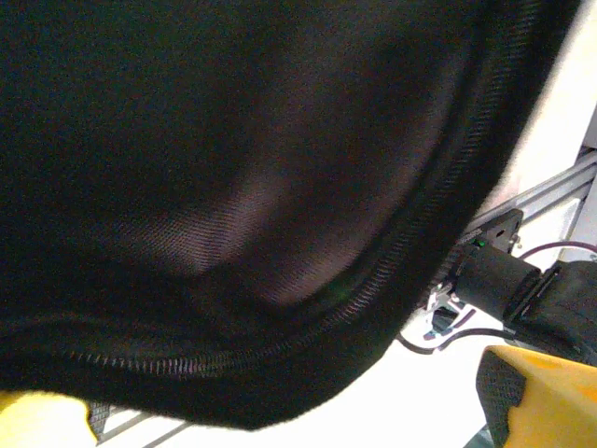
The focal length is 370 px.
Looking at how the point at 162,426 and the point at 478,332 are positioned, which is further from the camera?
the point at 478,332

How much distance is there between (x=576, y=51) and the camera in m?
0.340

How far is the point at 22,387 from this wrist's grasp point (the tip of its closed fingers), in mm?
58

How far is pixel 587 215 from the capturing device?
1.787 feet

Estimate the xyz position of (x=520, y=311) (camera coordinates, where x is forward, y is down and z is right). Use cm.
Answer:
(29.9, 6.9, 18.7)

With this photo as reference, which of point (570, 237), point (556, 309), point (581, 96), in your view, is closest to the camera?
point (556, 309)

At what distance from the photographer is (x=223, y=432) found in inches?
10.72

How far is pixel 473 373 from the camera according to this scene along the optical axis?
1.916 feet

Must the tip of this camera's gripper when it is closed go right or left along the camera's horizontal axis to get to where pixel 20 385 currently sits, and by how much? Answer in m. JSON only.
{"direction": "left", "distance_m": 0.052}

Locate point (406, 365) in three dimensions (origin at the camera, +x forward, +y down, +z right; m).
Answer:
(0.418, 0.158, 0.130)

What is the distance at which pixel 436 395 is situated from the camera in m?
0.523

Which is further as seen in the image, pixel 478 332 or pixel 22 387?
pixel 478 332

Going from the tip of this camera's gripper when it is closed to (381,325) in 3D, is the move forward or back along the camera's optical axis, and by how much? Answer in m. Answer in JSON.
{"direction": "forward", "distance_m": 0.042}

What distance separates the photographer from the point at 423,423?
1.797ft

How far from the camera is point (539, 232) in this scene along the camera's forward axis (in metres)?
0.492

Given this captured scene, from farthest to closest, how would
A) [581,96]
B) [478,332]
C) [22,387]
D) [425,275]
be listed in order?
[581,96]
[478,332]
[425,275]
[22,387]

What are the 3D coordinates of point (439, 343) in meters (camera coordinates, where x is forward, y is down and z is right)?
(0.432, 0.137, 0.175)

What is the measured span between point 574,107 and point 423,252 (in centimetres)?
38.3

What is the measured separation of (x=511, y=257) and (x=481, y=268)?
31 millimetres

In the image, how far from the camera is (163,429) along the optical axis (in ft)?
0.766

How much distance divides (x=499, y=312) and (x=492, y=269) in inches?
1.49

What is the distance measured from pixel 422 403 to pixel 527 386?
49.7 cm

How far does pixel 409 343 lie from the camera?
38.3 cm

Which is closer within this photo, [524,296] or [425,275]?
[425,275]

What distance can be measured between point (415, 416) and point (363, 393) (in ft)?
0.621

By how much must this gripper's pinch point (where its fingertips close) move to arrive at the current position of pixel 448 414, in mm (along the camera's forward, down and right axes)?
(510, 277, 258)

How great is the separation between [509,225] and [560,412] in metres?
0.383
